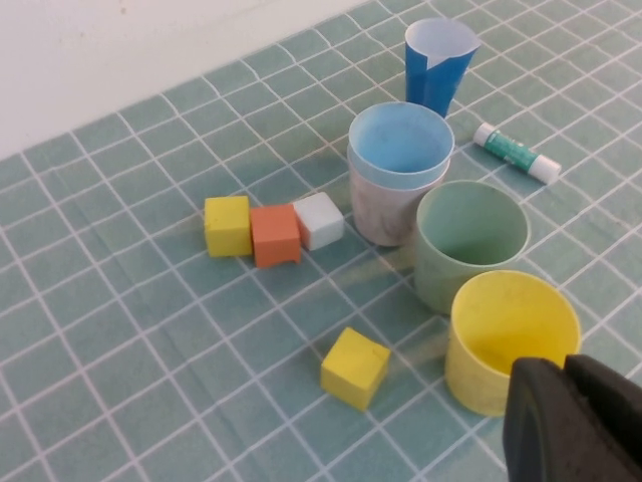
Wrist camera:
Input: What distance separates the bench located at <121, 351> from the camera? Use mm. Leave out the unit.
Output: 449
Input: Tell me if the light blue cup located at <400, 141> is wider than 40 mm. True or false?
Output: True
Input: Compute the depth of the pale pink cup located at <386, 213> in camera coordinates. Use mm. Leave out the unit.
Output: 463
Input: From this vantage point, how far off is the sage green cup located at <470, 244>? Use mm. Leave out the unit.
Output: 486
